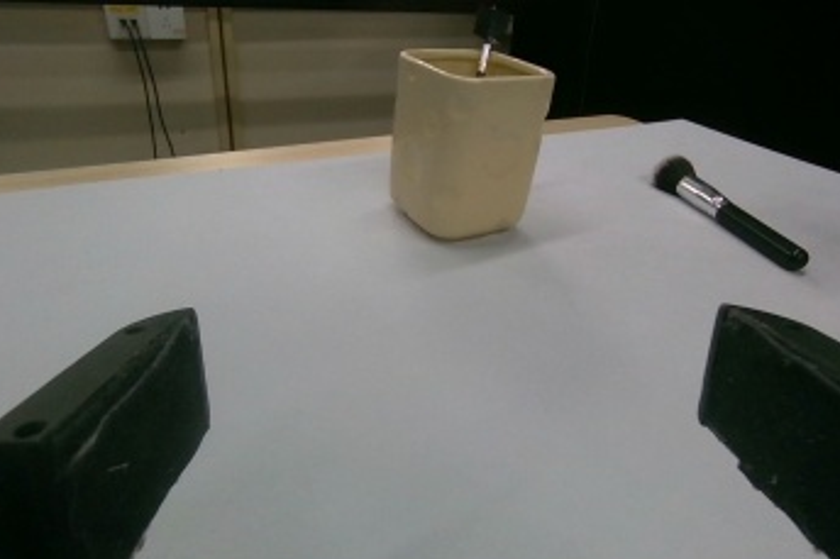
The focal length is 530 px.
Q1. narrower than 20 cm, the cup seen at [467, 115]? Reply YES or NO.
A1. YES

